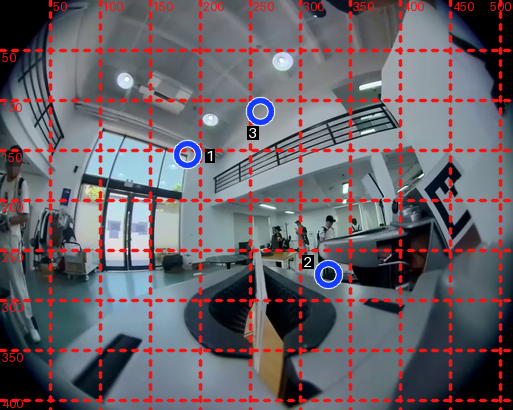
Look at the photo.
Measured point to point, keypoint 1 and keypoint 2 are 582 centimeters apart.
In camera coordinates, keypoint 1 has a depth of 414 centimeters.
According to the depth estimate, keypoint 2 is 215 centimeters from the camera.
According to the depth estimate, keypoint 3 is 357 centimeters from the camera.
